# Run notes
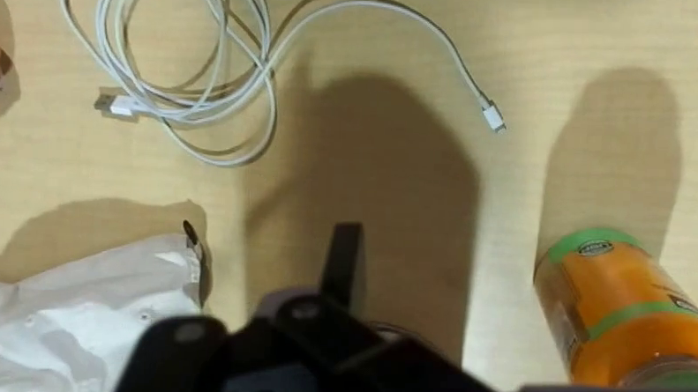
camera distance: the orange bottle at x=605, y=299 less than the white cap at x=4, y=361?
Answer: yes
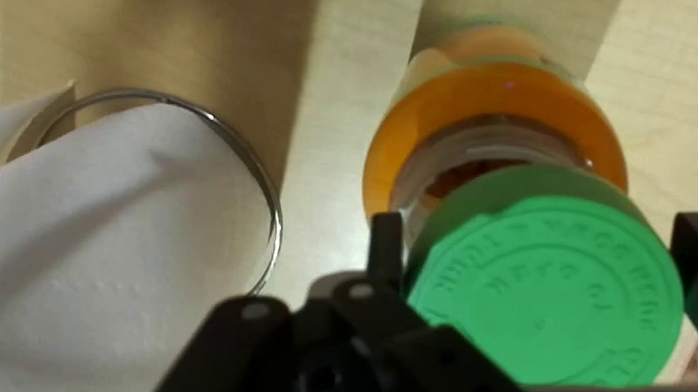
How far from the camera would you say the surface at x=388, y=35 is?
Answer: The camera is 34.0 cm from the surface at x=388, y=35.
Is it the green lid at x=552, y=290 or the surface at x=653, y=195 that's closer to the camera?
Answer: That would be the green lid at x=552, y=290.
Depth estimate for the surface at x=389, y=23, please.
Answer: The camera is 33.8 cm from the surface at x=389, y=23.
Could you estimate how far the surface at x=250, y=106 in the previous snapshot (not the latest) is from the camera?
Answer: Its depth is about 45.5 cm.
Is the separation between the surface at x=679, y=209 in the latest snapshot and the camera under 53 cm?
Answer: yes
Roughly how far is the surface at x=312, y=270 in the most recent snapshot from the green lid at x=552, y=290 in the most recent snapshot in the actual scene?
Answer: approx 26.5 cm
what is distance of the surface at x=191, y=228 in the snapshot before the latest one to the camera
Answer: It's 47.6 cm away.
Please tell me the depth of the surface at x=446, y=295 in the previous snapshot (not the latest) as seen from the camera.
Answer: It's 48.6 cm away.
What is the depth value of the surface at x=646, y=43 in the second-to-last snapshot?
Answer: 41.6 cm from the camera.
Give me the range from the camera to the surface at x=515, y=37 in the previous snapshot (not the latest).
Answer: 42.3 cm from the camera.
